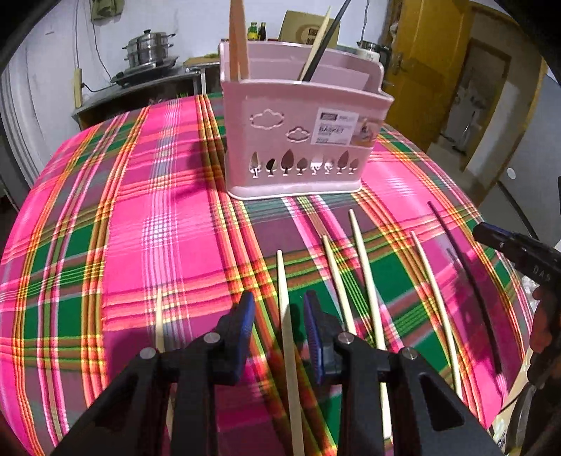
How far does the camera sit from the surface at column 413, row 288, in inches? 6.1 in
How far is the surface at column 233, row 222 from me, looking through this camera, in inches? 7.0 in
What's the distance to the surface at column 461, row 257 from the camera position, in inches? 7.1 in
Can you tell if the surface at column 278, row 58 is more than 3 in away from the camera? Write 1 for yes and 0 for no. 1
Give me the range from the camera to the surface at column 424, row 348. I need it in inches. 4.9 in
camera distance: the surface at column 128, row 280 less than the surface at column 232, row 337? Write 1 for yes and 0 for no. 0
